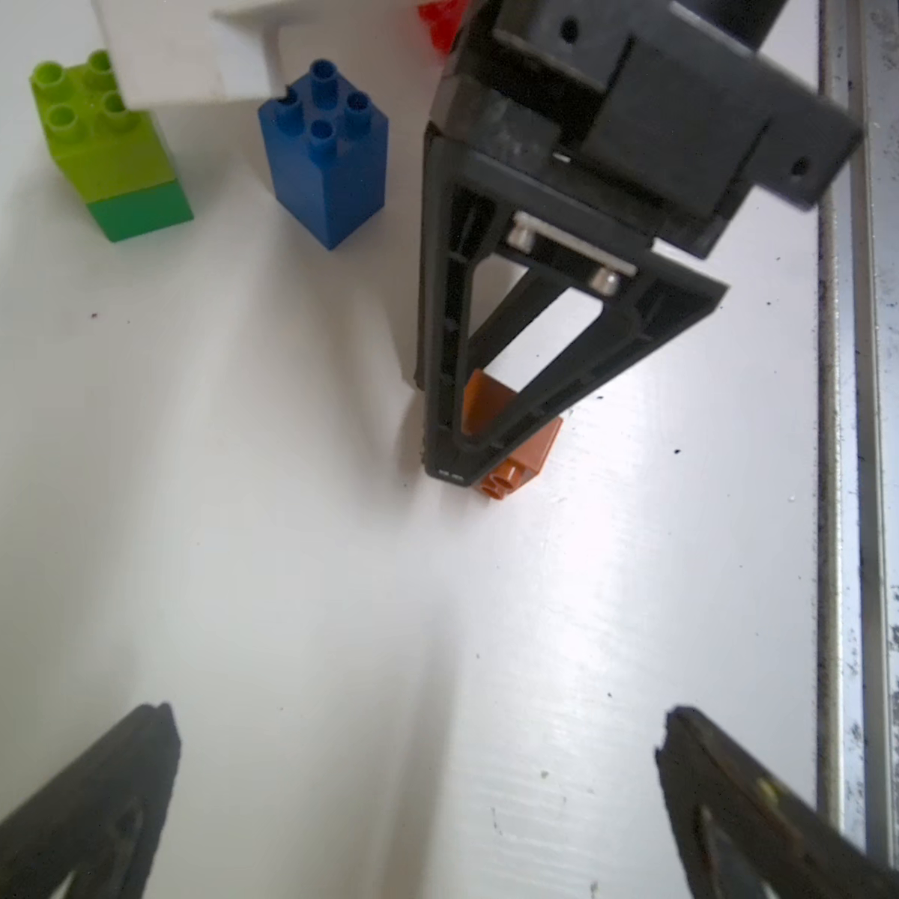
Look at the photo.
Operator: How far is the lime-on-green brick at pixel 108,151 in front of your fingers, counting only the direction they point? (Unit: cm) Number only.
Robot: 11.8
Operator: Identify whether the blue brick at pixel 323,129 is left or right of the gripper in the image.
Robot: left
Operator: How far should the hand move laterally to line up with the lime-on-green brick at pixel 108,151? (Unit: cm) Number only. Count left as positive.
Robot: 9.7
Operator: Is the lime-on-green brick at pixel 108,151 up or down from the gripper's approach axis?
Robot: up
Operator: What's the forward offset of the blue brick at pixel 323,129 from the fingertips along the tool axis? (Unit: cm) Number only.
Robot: 12.9
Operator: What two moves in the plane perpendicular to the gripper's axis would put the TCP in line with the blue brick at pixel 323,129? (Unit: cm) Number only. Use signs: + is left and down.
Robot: [3.1, -10.1]
